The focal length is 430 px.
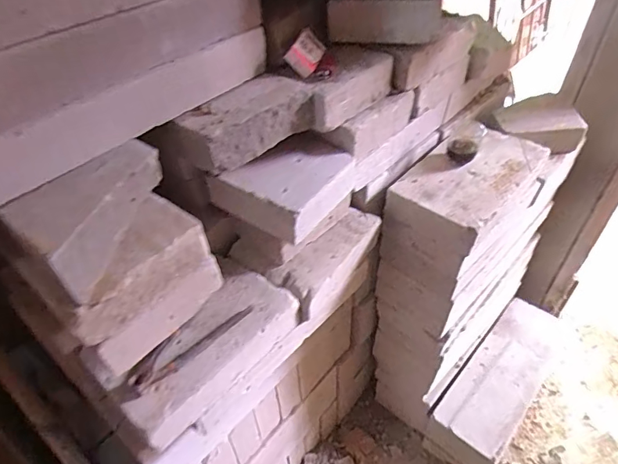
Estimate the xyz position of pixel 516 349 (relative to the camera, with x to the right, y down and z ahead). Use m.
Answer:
(0.658, 0.374, 1.409)

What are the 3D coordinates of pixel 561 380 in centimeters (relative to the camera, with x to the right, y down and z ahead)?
(88.1, 51.9, 156.0)

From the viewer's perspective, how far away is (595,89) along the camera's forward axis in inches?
43.78

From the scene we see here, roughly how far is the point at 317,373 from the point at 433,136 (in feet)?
2.176

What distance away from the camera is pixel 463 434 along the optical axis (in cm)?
122.5

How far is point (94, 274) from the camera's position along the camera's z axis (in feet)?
1.601

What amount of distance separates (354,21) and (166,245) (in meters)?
0.523

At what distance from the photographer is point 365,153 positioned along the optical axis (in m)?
0.795

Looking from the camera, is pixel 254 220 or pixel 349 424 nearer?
pixel 254 220

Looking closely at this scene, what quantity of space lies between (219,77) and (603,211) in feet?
4.095

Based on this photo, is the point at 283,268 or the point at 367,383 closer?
the point at 283,268

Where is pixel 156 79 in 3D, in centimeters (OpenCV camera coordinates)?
(-21.3, -21.2, 58.2)

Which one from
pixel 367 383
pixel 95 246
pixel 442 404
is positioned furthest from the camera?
pixel 367 383

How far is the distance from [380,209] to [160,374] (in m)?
0.556

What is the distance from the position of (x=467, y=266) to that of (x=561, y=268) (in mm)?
798

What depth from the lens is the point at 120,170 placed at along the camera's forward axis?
0.523 m

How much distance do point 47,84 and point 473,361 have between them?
1.351 metres

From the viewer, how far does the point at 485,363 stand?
1.384 m

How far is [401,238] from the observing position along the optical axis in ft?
3.119

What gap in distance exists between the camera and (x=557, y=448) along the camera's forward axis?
1.400 meters

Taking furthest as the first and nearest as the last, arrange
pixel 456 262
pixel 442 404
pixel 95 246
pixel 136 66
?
pixel 442 404 > pixel 456 262 > pixel 136 66 > pixel 95 246

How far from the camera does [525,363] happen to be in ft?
4.486
